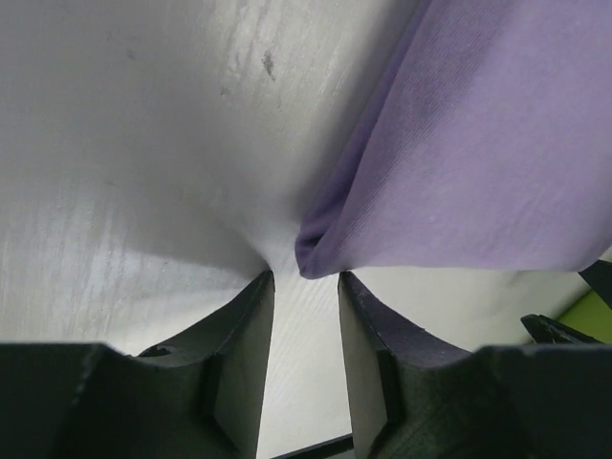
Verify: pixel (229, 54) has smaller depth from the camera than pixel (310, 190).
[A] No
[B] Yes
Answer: [B] Yes
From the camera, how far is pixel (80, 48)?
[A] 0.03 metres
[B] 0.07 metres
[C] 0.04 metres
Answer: [B] 0.07 metres
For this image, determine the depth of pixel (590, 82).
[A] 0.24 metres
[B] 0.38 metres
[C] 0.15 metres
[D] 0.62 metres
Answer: [C] 0.15 metres
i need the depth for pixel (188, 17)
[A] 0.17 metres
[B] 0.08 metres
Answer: [B] 0.08 metres
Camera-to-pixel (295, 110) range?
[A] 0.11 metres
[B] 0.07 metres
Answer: [A] 0.11 metres
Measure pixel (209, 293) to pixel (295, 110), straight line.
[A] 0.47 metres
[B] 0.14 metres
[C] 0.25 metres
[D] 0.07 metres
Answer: [D] 0.07 metres
